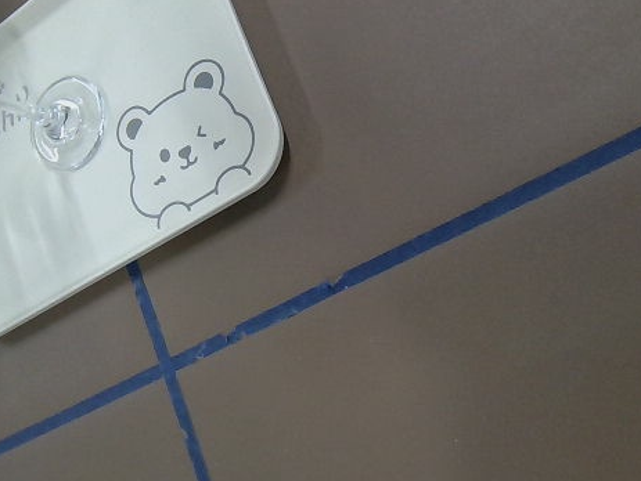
1. distance from camera to the spot at (x=148, y=141)?
Options: 18 inches | 12 inches
18 inches
2. Quick one: depth of the spot at (x=267, y=321)?
Options: 28 inches | 95 inches | 52 inches | 16 inches
16 inches
3. what depth is the spot at (x=349, y=268) at
Options: 15 inches | 8 inches
15 inches
4. Please estimate how far the spot at (x=331, y=206) lies from the spot at (x=148, y=141).
Options: 1 inch | 6 inches | 12 inches | 3 inches
6 inches
5. Looking at this photo, what's the depth of the spot at (x=108, y=474)?
Options: 38 inches | 17 inches
17 inches
